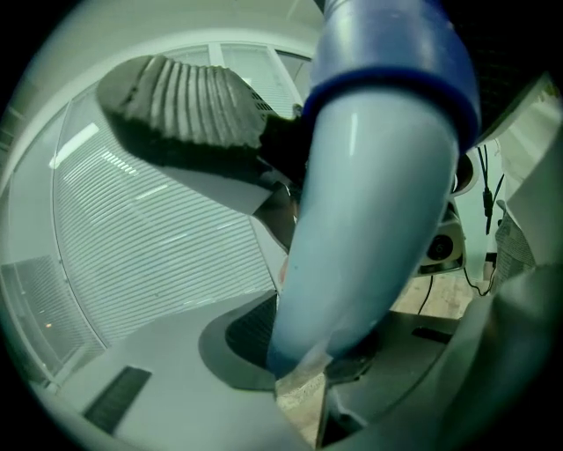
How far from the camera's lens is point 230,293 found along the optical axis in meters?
0.572

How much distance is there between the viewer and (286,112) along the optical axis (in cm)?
68.1

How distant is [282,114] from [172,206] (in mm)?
793

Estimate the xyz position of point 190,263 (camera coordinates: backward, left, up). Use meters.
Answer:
(-0.507, 0.413, -0.168)

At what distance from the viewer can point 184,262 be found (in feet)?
1.628

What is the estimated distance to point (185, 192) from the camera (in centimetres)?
50.2

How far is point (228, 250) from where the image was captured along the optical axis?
57.7 centimetres

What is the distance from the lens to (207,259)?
0.538 m

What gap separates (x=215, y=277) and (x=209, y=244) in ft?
0.505

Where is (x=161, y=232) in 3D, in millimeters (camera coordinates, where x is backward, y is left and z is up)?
(-460, 534, -31)

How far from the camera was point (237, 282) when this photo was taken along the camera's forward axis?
58.9 cm

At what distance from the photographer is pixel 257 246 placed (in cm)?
63.1

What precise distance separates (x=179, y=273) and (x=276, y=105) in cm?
106.1

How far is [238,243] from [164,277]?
1.263ft

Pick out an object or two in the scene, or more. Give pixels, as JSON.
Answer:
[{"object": "pale blue tube", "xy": [369, 203]}]
